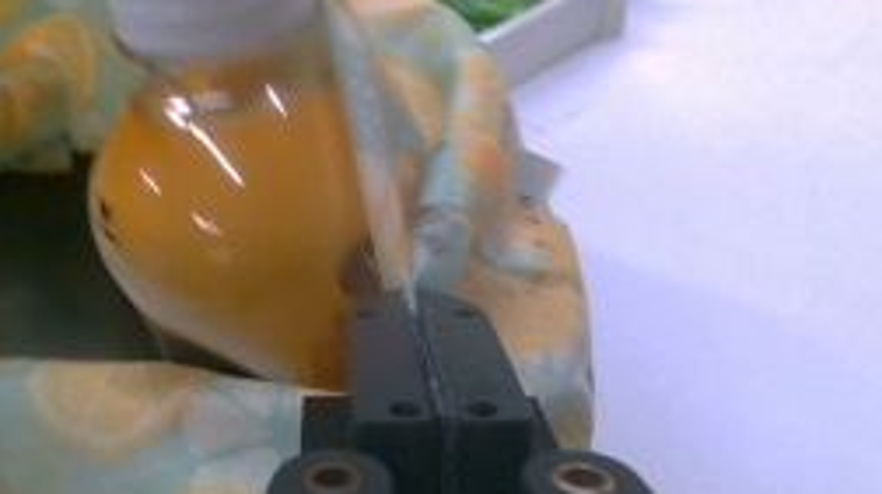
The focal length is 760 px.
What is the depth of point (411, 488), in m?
0.080
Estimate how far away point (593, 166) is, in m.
0.333
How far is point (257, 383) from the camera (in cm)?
10.9
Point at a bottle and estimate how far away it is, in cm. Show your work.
Position in the image: (225, 194)
Opposite edges: (106, 138), (348, 138)
Span in the image = 348 − 106 = 242 px
Actual span ≈ 3.3 cm
Depth = focal length × actual span / span in the image = 760 × 3.3 / 242 = 10.4 cm
